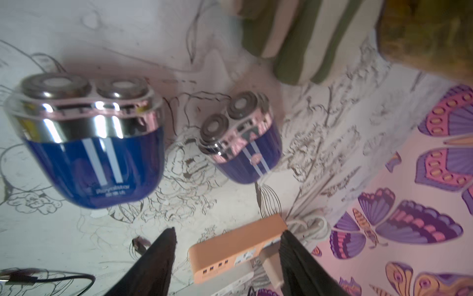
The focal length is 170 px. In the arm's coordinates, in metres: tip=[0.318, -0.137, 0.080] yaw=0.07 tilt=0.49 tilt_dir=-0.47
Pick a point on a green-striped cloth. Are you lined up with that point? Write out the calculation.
Green-striped cloth: pixel (294, 41)
Going straight down, the gripper lands at: (195, 157)
Error right in the picture ≈ 0.075 m
Error up in the picture ≈ 0.077 m
Picture right, in the arm's axes = (cos(yaw), sin(yaw)) = (cos(0.07), sin(0.07)) = (0.998, 0.070)
Picture up, in the arm's axes = (-sin(yaw), cos(yaw)) = (-0.070, 0.998)
Move = error right × picture right + error up × picture up = 0.075 × (0.998, 0.070) + 0.077 × (-0.070, 0.998) = (0.069, 0.082) m
New position = tip + move = (0.318, -0.137) + (0.069, 0.082) = (0.387, -0.055) m
Distance to move = √(0.069² + 0.082²) = 0.107 m
Lined up (within 0.02 m)? 0.107 ≥ 0.02, so no
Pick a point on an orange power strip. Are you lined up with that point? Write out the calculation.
Orange power strip: pixel (238, 248)
Going straight down, the gripper lands at: (195, 157)
Error right in the picture ≈ 0.032 m
Error up in the picture ≈ -0.158 m
Picture right, in the arm's axes = (cos(yaw), sin(yaw)) = (cos(0.07), sin(0.07)) = (0.998, 0.070)
Picture up, in the arm's axes = (-sin(yaw), cos(yaw)) = (-0.070, 0.998)
Move = error right × picture right + error up × picture up = 0.032 × (0.998, 0.070) + (-0.158) × (-0.070, 0.998) = (0.043, -0.155) m
New position = tip + move = (0.318, -0.137) + (0.043, -0.155) = (0.361, -0.292) m
Distance to move = √(0.043² + (-0.155)²) = 0.161 m
Lined up (within 0.02 m)? 0.161 ≥ 0.02, so no
